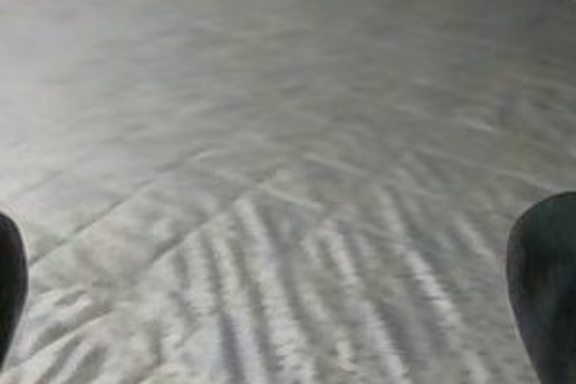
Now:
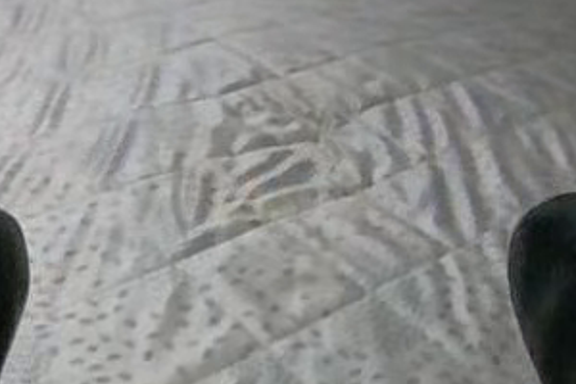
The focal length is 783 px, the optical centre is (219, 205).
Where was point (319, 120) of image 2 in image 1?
[109, 284]
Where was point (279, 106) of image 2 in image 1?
[66, 280]
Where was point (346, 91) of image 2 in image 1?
[134, 240]
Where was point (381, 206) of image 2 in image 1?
out of view
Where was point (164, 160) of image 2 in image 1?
out of view
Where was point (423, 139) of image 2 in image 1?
[213, 282]
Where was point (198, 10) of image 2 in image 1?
out of view
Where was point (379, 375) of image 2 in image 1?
out of view
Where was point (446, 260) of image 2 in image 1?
out of view
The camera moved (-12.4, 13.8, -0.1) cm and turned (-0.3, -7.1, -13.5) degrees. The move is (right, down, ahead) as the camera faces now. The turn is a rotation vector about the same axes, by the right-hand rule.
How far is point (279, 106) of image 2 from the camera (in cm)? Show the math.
Same point in image 1: (66, 280)
Lens distortion: small
Without the rotation = (66, 280) rotated by (0.3, 7.1, 13.5) degrees = (152, 249)
Shift in y = 249 - 106 = 143 px
Pixels from centre = 249 - 205 = 44 px
Depth = (focal length * move down - pixels from centre * move ahead) / shift = (783 * 13.8 - 44 * (-0.1)) / 143 = (10805.4 - (-4.4)) / 143 = 10809.8 / 143 = 75.6 cm
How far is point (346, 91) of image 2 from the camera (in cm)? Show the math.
Same point in image 1: (134, 240)
Lens distortion: small
Without the rotation = (134, 240) rotated by (0.3, 7.1, 13.5) degrees = (225, 226)
Shift in y = 226 - 91 = 135 px
Pixels from centre = 226 - 205 = 21 px
Depth = (focal length * move down - pixels from centre * move ahead) / shift = (783 * 13.8 - 21 * (-0.1)) / 135 = (10805.4 - (-2.1)) / 135 = 10807.5 / 135 = 80.1 cm
